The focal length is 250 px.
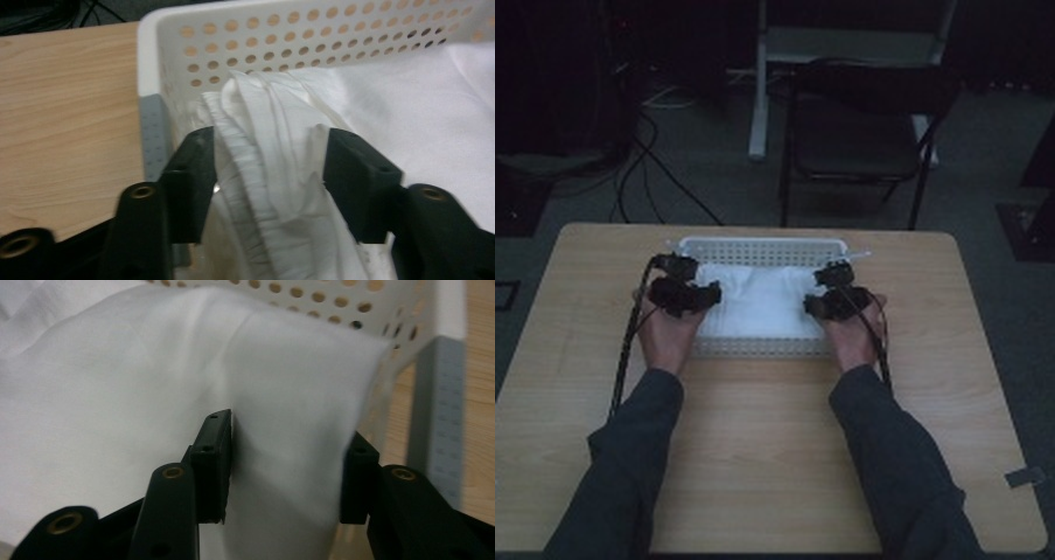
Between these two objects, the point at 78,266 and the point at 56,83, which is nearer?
the point at 78,266

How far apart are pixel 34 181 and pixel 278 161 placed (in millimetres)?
183

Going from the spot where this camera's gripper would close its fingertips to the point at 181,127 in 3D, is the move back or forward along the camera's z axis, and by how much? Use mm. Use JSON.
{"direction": "forward", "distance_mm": 58}

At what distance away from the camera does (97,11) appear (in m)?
1.194

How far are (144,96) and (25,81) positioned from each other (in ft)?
0.606

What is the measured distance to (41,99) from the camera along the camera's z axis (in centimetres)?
21.8

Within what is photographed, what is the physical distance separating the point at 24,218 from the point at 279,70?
217 millimetres

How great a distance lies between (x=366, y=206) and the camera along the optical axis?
0.075m

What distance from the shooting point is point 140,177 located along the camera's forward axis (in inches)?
7.42

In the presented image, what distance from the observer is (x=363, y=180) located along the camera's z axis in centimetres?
7.6

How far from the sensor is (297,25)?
0.185m

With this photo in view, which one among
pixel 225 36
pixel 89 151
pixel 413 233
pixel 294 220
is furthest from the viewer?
pixel 89 151

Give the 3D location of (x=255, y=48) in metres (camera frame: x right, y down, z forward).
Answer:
(0.007, -0.069, 0.190)

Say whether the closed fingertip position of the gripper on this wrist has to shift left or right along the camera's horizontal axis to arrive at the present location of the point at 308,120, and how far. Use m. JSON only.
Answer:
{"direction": "right", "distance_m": 0.023}

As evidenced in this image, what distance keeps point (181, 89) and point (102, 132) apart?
75 mm

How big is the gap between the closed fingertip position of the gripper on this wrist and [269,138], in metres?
0.016

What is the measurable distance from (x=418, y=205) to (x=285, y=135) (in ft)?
0.229

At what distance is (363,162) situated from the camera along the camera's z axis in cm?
7.7

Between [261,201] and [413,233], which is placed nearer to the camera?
[413,233]

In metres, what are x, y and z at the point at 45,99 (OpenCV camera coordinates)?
(-0.176, -0.035, 0.218)

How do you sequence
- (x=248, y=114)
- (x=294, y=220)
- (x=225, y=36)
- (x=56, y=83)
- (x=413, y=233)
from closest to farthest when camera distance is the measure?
(x=413, y=233) < (x=294, y=220) < (x=248, y=114) < (x=225, y=36) < (x=56, y=83)

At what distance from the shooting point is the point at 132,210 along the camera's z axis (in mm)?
62

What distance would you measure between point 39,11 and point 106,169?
61.75 inches

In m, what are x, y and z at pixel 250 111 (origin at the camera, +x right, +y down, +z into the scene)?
(0.002, -0.015, 0.137)

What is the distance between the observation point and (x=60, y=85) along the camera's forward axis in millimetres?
226

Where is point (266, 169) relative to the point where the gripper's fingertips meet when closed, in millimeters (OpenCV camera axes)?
(-1, 7, 4)

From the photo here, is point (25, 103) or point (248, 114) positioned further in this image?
point (25, 103)
